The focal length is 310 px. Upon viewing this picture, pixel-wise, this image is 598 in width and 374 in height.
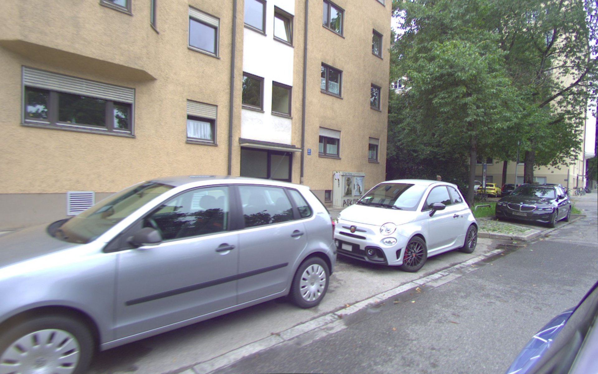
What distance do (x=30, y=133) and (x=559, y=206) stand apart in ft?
52.6

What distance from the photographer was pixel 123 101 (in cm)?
826

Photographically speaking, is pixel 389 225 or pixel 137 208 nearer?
pixel 137 208

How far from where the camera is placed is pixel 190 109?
9583mm

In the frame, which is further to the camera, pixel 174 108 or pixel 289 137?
pixel 289 137

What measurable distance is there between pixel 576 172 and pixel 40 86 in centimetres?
4932

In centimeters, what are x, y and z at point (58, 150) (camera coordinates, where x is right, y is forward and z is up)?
(-560, 731, 76)

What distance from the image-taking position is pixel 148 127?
342 inches

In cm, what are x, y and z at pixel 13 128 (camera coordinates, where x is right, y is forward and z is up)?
(-613, 673, 116)

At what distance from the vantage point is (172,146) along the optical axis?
916cm

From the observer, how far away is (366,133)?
1613 centimetres

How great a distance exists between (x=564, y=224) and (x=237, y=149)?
12.2 m

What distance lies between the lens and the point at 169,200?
2.68 metres

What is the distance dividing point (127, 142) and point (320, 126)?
7914 millimetres

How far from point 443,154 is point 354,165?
980 cm

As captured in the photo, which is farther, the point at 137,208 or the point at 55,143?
the point at 55,143

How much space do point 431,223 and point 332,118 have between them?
31.2 feet

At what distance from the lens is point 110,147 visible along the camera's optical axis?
8057 millimetres

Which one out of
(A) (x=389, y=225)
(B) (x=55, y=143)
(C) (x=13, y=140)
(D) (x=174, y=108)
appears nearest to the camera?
(A) (x=389, y=225)

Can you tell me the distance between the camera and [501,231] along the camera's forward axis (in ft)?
28.5

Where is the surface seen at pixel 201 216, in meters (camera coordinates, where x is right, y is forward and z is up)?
(-1.17, 3.86, -0.40)

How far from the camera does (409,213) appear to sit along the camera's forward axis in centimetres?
516

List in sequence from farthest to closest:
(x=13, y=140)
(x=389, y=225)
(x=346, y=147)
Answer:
1. (x=346, y=147)
2. (x=13, y=140)
3. (x=389, y=225)
